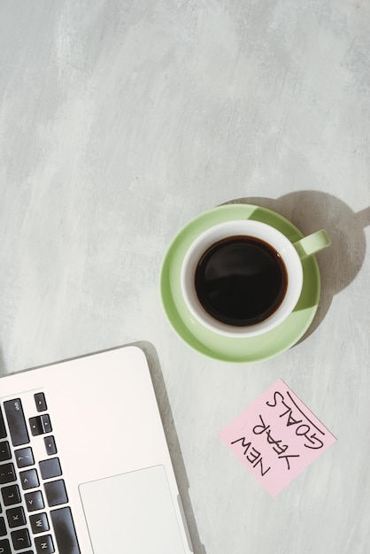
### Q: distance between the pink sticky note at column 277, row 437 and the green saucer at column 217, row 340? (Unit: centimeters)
10.5 cm.

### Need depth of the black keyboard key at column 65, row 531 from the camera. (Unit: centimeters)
83.0 cm.

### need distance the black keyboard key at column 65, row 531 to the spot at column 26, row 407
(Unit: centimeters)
11.5 cm.

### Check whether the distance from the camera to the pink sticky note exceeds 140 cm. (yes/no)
No.

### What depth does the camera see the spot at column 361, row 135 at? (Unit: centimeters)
84.1 cm.

